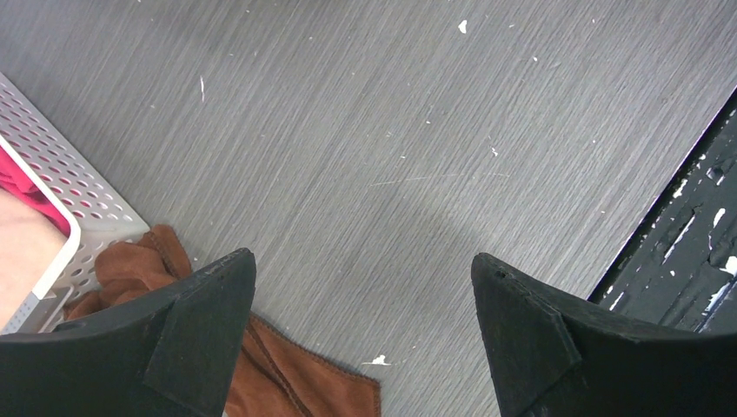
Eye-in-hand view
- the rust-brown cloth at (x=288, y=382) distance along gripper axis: 0.006 meters
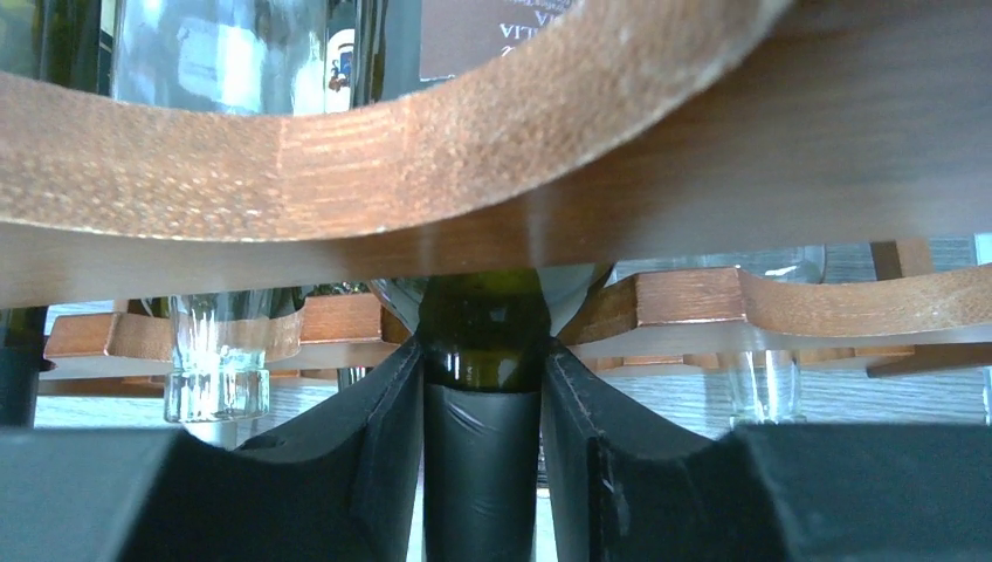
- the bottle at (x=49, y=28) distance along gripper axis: 0.107 meters
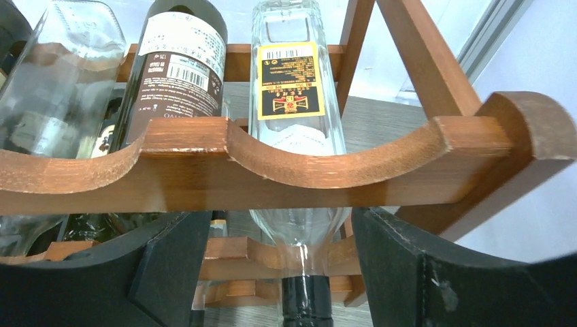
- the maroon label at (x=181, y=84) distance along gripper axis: 0.090 meters
